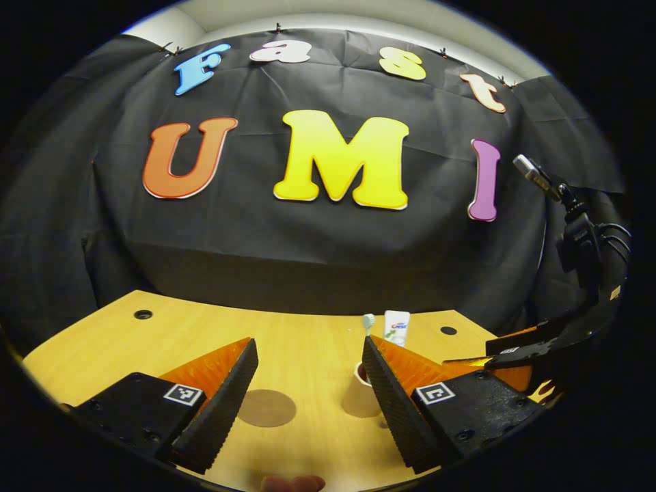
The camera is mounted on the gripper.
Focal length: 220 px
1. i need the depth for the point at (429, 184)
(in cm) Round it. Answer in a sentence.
The camera is separated from the point at (429, 184) by 52 centimetres.
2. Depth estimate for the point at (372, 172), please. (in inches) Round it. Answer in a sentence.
The z-distance from the camera to the point at (372, 172) is 20 inches.
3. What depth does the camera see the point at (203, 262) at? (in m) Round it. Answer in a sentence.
Relative to the camera, the point at (203, 262) sits at a depth of 0.48 metres.
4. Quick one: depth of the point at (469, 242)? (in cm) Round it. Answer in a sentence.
In camera coordinates, the point at (469, 242) has a depth of 57 centimetres.
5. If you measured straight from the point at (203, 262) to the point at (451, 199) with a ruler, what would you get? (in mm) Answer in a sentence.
The distance of the point at (203, 262) from the point at (451, 199) is about 696 millimetres.
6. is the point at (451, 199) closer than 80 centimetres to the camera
Yes
